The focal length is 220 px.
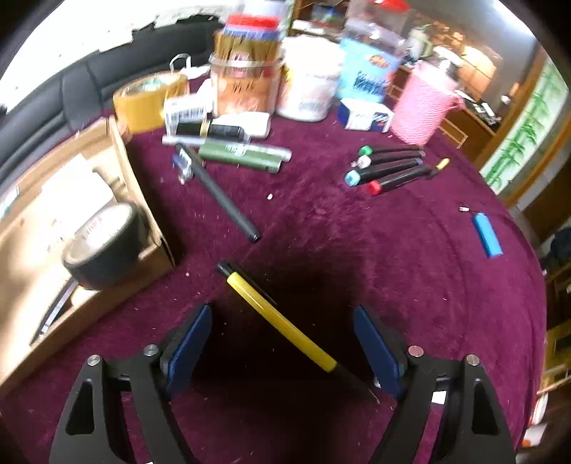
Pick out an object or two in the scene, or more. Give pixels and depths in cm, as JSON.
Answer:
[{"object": "yellow pen", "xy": [281, 327], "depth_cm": 12.1}, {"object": "blue packet", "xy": [367, 76], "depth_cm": 22.8}]

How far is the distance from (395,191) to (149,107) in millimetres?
305

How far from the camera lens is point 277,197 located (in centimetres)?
18.2

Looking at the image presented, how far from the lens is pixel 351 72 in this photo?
230mm

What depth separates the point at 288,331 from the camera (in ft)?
0.396

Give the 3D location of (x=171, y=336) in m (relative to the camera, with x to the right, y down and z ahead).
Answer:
(-0.049, 0.040, 0.082)

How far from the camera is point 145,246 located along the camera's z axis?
0.101 meters

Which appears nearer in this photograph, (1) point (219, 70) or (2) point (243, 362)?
(2) point (243, 362)

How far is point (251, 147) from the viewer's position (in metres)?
0.195

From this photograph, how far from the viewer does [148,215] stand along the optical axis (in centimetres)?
10.9

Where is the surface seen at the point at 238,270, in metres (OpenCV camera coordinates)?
(-0.027, 0.015, 0.134)

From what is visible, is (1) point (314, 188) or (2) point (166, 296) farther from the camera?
(1) point (314, 188)

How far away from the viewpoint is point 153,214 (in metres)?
0.154

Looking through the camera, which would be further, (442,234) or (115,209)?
(442,234)

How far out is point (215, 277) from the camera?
0.139 metres

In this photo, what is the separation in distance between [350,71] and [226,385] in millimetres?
379

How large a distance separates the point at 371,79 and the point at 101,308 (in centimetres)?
39.4

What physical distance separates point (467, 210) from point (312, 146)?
0.793 ft
